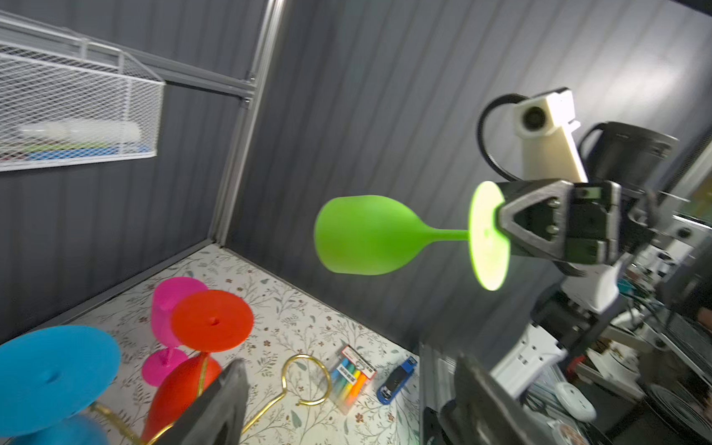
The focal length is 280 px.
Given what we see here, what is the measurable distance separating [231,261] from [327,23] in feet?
2.19

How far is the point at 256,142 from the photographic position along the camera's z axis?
0.82m

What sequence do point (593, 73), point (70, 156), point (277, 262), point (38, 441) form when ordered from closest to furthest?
point (38, 441) < point (70, 156) < point (593, 73) < point (277, 262)

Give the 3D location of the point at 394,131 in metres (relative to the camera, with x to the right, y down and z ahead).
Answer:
(0.101, -0.222, 0.727)

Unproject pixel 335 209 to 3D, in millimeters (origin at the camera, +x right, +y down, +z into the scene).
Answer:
(-21, -12, 284)

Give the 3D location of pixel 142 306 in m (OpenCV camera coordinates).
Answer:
(-0.462, 0.168, 0.601)

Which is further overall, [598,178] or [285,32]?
[285,32]

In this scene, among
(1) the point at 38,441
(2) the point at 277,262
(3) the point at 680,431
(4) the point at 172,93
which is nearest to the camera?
(1) the point at 38,441

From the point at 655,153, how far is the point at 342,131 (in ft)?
2.00

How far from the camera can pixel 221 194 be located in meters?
0.87

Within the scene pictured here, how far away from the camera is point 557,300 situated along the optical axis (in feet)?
1.72

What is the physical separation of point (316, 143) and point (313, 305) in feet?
1.42

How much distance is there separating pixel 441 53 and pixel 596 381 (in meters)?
1.28

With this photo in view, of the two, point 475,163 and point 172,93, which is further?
point 475,163

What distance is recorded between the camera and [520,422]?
0.07 m

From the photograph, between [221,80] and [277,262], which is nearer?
[221,80]

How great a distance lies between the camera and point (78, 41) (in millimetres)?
355

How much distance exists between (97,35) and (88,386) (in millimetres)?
459

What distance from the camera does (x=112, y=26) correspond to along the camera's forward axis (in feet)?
1.34

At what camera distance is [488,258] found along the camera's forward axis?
0.20 metres

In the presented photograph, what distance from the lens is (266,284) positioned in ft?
2.67

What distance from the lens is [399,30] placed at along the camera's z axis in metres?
0.66

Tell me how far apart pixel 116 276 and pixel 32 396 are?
1.862ft
